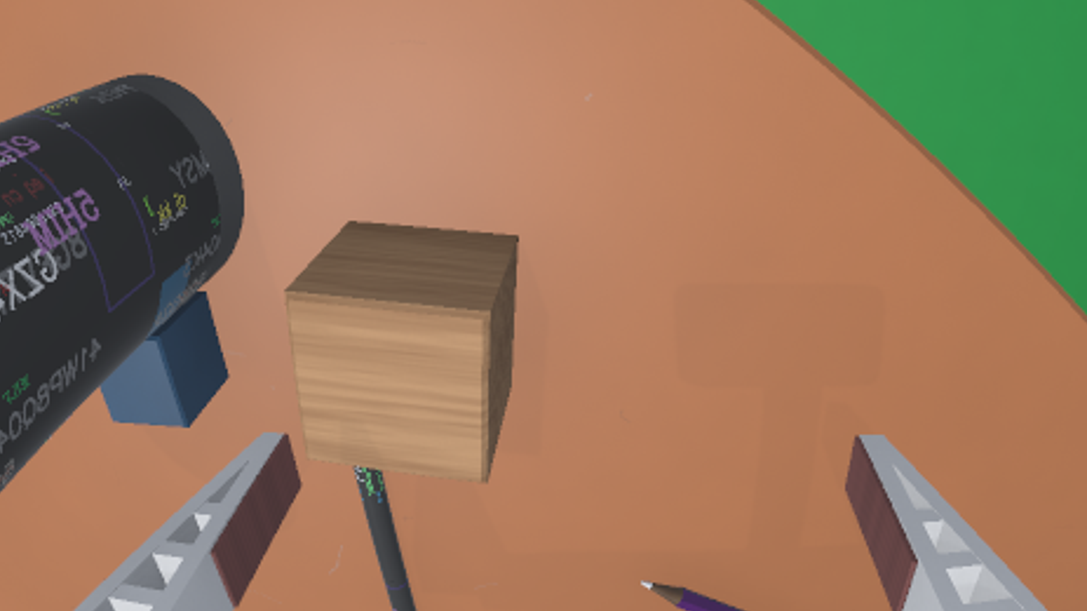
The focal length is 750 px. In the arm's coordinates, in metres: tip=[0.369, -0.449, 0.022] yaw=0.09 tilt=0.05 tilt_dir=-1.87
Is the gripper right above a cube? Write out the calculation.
Cube: pixel (404, 348)
Going straight down, the gripper lands at: (586, 293)
Gap right in the image ≈ -0.038 m
Gap up in the image ≈ 0.009 m, ignoring height (the point only appears below the landing spot because of the viewpoint)
Image right, in the arm's axes = (cos(yaw), sin(yaw)) = (cos(0.09), sin(0.09)) = (0.996, 0.090)
Image up, in the arm's axes = (-sin(yaw), cos(yaw)) = (-0.090, 0.996)
Move = gap right × image right + gap up × image up = -0.038 × (0.996, 0.090) + 0.009 × (-0.090, 0.996) = (-0.039, 0.006) m
New position = tip + move = (0.369, -0.449) + (-0.039, 0.006) = (0.330, -0.443) m
Distance to move = √((-0.039)² + 0.006²) = 0.039 m
Lined up (within 0.02 m)? 0.039 ≥ 0.02, so no
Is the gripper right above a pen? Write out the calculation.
Pen: pixel (390, 558)
Going straight down, the gripper lands at: (586, 293)
Gap right in the image ≈ -0.071 m
Gap up in the image ≈ -0.098 m
Image right, in the arm's axes = (cos(yaw), sin(yaw)) = (cos(0.09), sin(0.09)) = (0.996, 0.090)
Image up, in the arm's axes = (-sin(yaw), cos(yaw)) = (-0.090, 0.996)
Move = gap right × image right + gap up × image up = -0.071 × (0.996, 0.090) + (-0.098) × (-0.090, 0.996) = (-0.062, -0.104) m
New position = tip + move = (0.369, -0.449) + (-0.062, -0.104) = (0.307, -0.553) m
Distance to move = √((-0.062)² + (-0.104)²) = 0.121 m
Lined up (within 0.02 m)? 0.121 ≥ 0.02, so no
